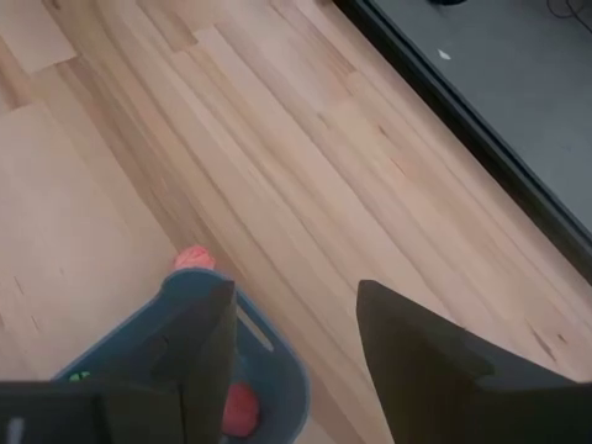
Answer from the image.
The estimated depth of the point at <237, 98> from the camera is 33.6 cm.
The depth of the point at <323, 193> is 32.4 cm.
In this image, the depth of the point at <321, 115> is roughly 35.4 cm.
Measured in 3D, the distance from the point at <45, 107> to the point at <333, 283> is 25.1 cm.
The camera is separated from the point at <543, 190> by 37.0 cm.
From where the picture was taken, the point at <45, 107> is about 28.2 cm away.
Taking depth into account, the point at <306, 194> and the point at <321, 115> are 8.1 cm apart.
